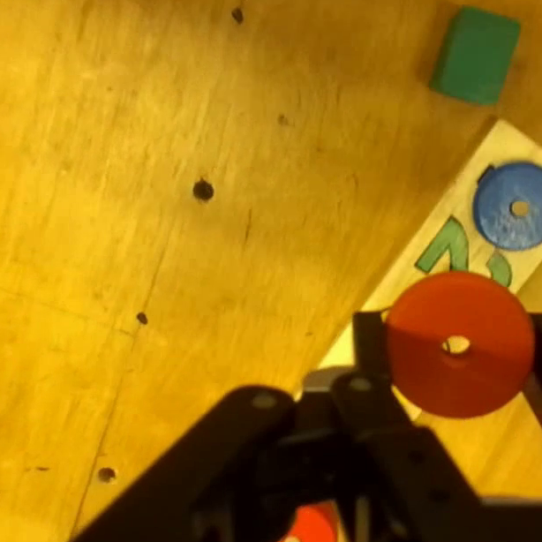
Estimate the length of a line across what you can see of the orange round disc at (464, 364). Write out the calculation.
Physical size: about 3.7 cm
Opposite edges: (451, 272), (472, 417)
Size in pixels = sqrt((472 - 451)^2 + (417 - 272)^2) = 147 px
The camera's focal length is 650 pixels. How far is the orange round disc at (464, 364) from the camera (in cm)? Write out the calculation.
Depth = focal length * physical size / size in pixels = 650 * 3.7 / 147 = 16.4 cm
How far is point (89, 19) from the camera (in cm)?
28.0
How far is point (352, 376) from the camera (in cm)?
12.9
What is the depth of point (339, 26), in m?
0.277
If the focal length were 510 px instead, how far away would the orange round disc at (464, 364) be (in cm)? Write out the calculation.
Depth = focal length * physical size / size in pixels = 510 * 3.7 / 147 = 12.8 cm
